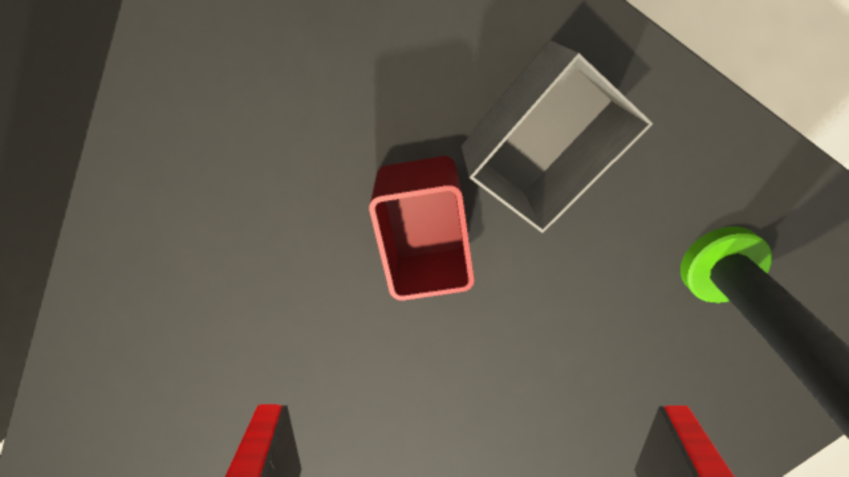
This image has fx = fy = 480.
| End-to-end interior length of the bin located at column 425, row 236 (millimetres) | 102 |
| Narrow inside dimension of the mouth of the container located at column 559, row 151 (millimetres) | 81 |
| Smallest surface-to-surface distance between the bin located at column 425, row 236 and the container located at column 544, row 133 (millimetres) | 16 |
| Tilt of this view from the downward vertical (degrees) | 29 |
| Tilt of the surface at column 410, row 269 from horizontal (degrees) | 90 |
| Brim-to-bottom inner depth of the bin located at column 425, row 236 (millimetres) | 74 |
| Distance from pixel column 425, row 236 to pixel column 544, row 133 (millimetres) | 162 |
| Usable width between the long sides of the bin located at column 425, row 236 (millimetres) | 73 |
